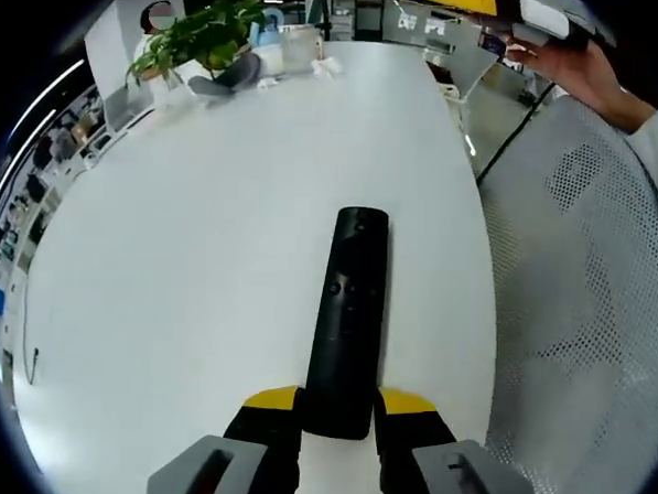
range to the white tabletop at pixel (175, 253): 7.1 inches.
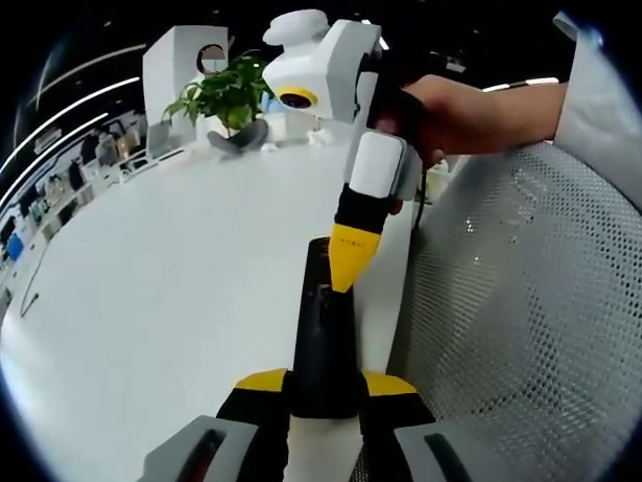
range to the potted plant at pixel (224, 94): 18.8 inches.
